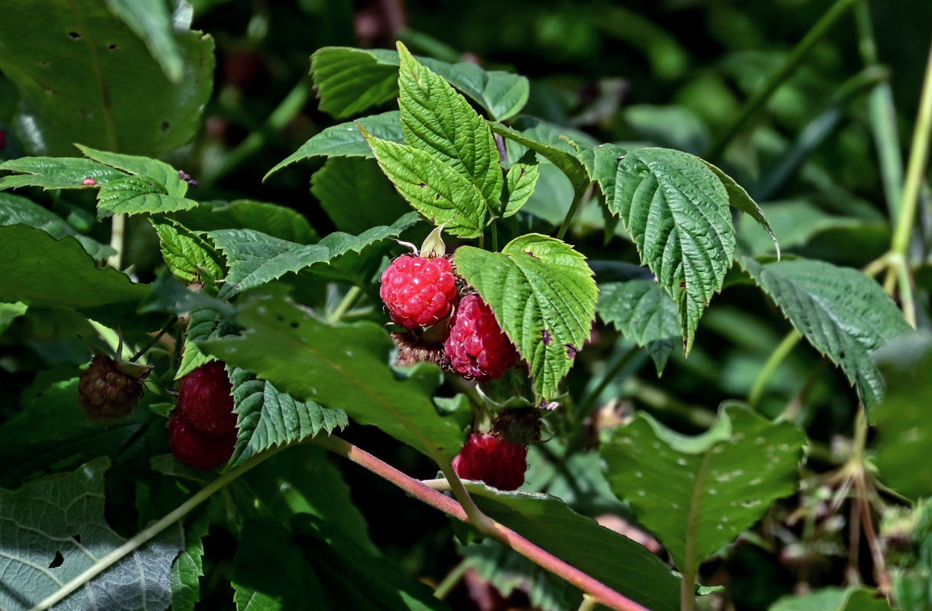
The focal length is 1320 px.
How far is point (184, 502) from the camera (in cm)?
31.1
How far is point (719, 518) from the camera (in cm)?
29.3
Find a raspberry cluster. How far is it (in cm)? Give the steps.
Position in the image: (204, 418)
Edge pixels: (199, 469), (209, 362)
Apparent size = √((209 − 199)² + (469 − 362)²) = 107 px
Physical size ≈ 2.4 cm
Distance = focal length × physical size / apparent size = 1320 × 2.4 / 107 = 29.6 cm
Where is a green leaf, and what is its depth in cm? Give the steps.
Position in the image: (339, 370)
Edge pixels: (238, 321), (462, 434)
Apparent size = √((462 − 238)² + (434 − 321)²) = 251 px
Physical size ≈ 5.1 cm
Distance = focal length × physical size / apparent size = 1320 × 5.1 / 251 = 26.8 cm
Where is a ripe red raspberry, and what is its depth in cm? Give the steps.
Position in the image: (478, 342)
Edge pixels: (463, 297), (491, 379)
Apparent size = √((491 − 463)² + (379 − 297)²) = 87 px
Physical size ≈ 1.9 cm
Distance = focal length × physical size / apparent size = 1320 × 1.9 / 87 = 28.8 cm
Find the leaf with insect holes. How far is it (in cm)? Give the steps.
Position in the image: (702, 479)
Edge pixels: (614, 492), (800, 458)
Apparent size = √((800 − 614)² + (492 − 458)²) = 189 px
Physical size ≈ 4.1 cm
Distance = focal length × physical size / apparent size = 1320 × 4.1 / 189 = 28.6 cm
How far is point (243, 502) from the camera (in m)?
0.333
